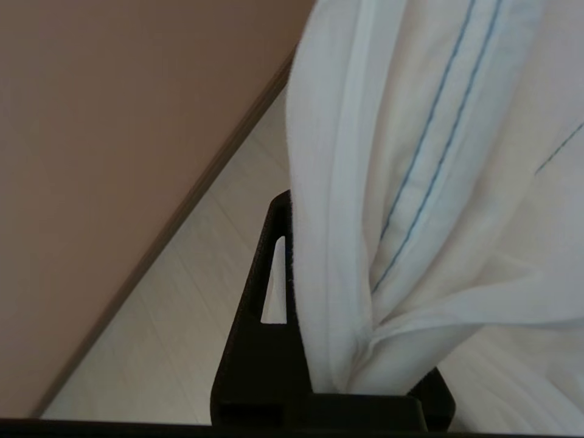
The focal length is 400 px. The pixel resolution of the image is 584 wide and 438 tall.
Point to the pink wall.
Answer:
[36, 151]

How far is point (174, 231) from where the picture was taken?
3.591ft

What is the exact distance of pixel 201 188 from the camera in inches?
41.76

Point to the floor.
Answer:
(175, 316)

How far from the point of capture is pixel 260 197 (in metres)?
0.927

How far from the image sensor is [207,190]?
1.053 meters
